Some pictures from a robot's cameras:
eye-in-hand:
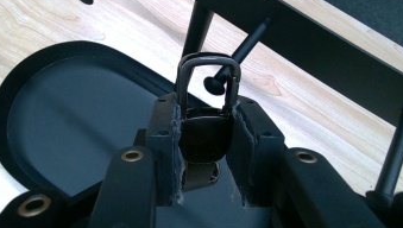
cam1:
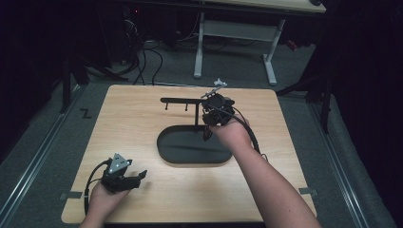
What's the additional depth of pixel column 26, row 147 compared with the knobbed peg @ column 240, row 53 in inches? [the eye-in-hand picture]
6.3 inches
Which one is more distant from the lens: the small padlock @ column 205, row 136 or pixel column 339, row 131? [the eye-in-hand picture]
Pixel column 339, row 131
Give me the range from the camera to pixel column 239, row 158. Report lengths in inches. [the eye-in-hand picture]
3.5 inches
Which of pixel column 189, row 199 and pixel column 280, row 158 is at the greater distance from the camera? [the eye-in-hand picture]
Pixel column 189, row 199
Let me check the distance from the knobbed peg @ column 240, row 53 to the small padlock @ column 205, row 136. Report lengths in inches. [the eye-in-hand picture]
1.3 inches
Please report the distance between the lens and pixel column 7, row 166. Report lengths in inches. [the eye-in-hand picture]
8.6 inches
